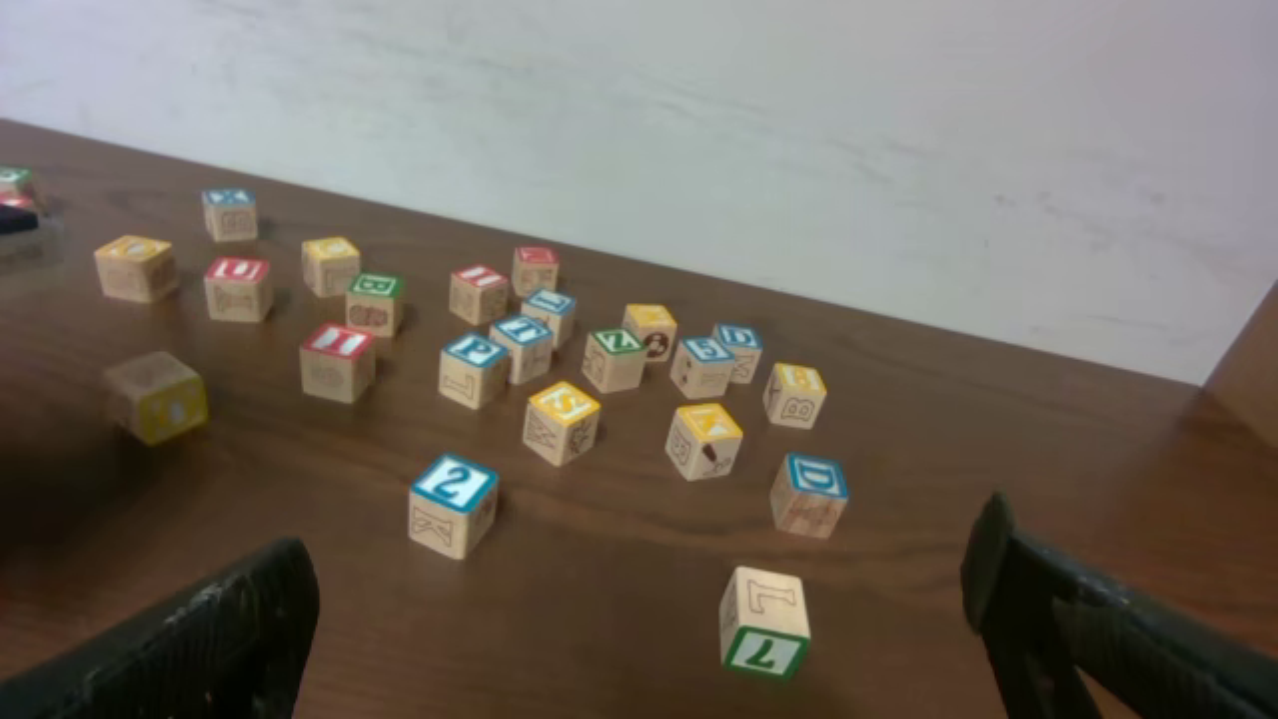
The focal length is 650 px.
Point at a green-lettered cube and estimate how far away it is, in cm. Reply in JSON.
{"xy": [765, 636], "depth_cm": 26.0}
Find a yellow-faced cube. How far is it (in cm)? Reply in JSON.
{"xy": [562, 420], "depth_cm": 34.3}
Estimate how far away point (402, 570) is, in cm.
28.1
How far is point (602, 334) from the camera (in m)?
0.425
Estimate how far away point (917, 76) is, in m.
0.522
